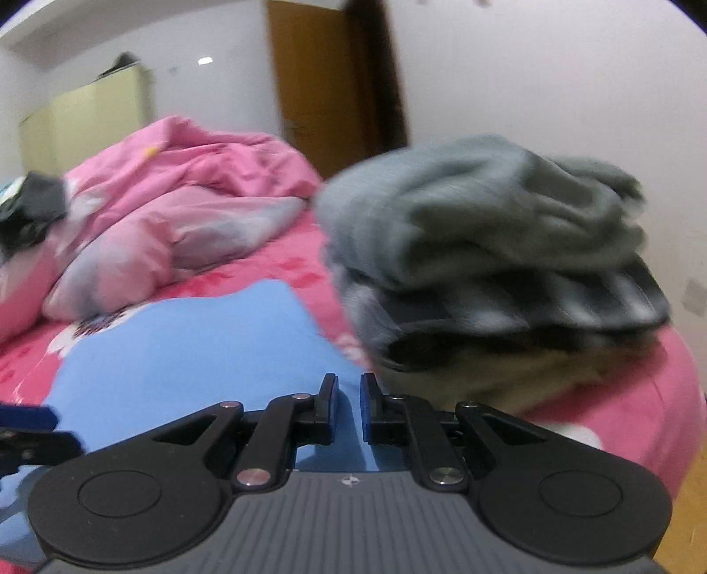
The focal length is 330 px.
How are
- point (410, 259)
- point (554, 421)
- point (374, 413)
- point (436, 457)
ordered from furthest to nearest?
point (554, 421) > point (410, 259) > point (374, 413) > point (436, 457)

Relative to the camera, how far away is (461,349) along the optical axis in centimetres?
15.9

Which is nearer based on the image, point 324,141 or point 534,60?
point 534,60

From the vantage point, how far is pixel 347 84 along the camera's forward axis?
2.039 metres

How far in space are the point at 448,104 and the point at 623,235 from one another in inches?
56.80

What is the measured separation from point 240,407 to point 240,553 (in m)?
0.054

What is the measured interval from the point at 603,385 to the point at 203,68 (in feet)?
8.683

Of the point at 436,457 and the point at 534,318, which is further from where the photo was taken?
the point at 534,318

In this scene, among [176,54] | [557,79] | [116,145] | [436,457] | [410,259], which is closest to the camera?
[436,457]

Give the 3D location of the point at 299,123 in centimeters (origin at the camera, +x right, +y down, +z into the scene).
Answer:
(-33.5, -117.6, 193.1)

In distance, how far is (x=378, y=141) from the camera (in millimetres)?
2344

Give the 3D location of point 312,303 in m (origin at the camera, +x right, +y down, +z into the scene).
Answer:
(-0.047, 0.000, 0.405)

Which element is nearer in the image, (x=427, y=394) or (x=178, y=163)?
(x=427, y=394)

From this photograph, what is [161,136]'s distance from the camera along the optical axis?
28.12 inches

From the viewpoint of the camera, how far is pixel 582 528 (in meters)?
0.037

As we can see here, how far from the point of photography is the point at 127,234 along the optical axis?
0.475 m

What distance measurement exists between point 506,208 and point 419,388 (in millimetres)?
95

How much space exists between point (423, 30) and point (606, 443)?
1.793m

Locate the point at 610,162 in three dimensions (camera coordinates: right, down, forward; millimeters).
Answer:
(752, -411, 681)

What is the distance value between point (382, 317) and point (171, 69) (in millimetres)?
2632

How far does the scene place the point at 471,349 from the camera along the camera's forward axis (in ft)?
0.533

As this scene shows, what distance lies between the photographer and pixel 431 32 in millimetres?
1160

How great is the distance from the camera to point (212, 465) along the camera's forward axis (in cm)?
6.2
